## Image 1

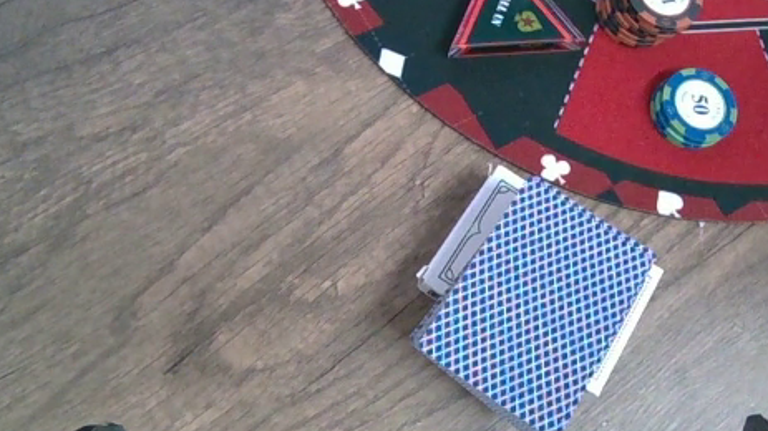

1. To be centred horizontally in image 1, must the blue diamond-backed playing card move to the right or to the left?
left
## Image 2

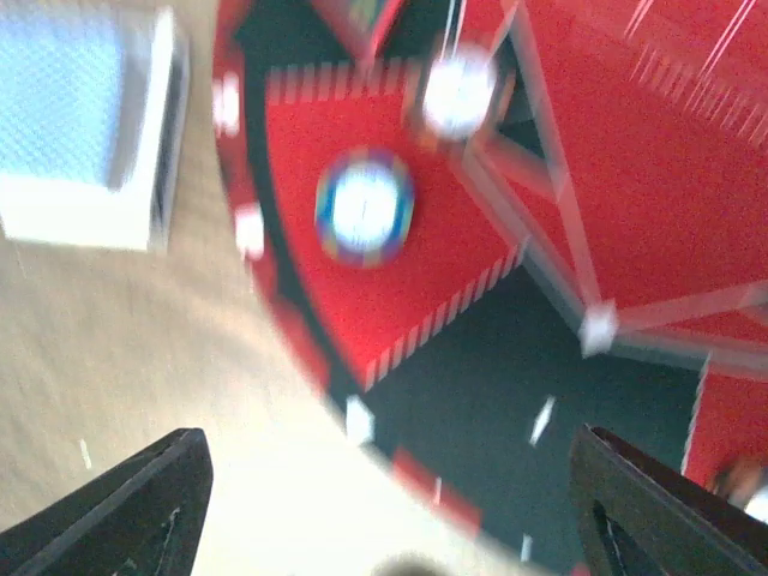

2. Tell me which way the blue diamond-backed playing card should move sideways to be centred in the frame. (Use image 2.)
right
